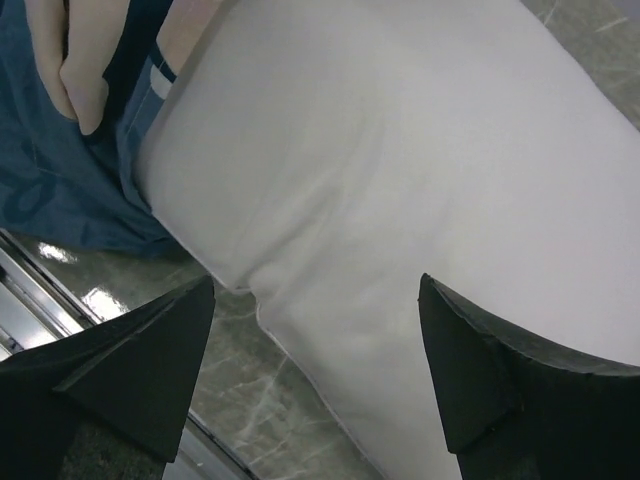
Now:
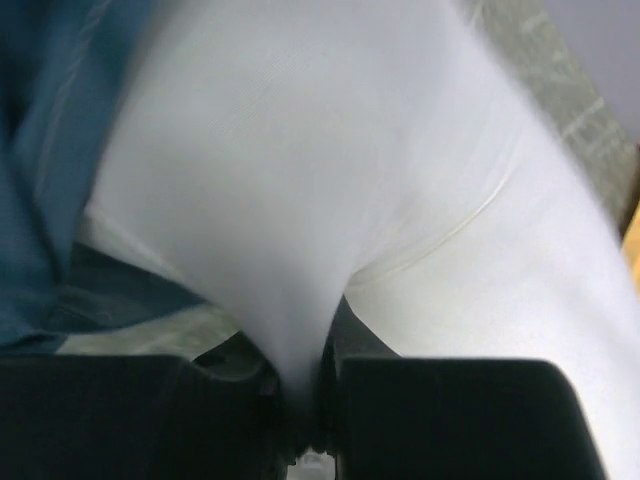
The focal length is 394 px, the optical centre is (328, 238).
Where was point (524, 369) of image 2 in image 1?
on the gripper
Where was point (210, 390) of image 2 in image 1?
on the gripper
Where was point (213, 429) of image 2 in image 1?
on the gripper
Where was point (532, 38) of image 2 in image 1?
[611, 38]
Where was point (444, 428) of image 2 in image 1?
on the gripper
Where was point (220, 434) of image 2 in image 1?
on the gripper
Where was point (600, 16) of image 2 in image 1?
out of view
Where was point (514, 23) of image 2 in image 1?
[589, 26]
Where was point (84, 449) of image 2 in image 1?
on the gripper
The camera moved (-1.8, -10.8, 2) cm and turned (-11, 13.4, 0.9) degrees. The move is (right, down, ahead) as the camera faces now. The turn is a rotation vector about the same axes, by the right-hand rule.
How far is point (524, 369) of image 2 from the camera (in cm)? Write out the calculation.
In image 1: it moves with the camera, so can't triangulate
Depth by eye ≈ 3.4 cm
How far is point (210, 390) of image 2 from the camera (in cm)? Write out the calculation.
In image 1: it moves with the camera, so can't triangulate
Depth by eye ≈ 4.3 cm
